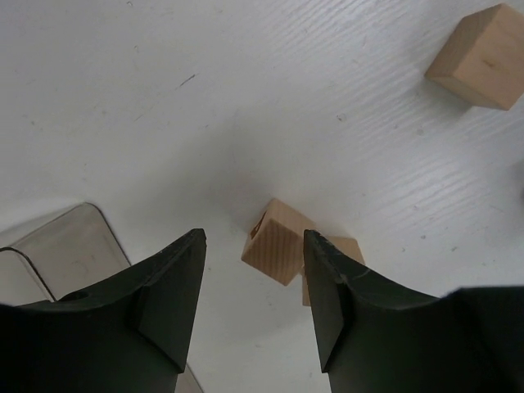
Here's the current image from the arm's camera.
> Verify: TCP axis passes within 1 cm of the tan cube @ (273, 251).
No
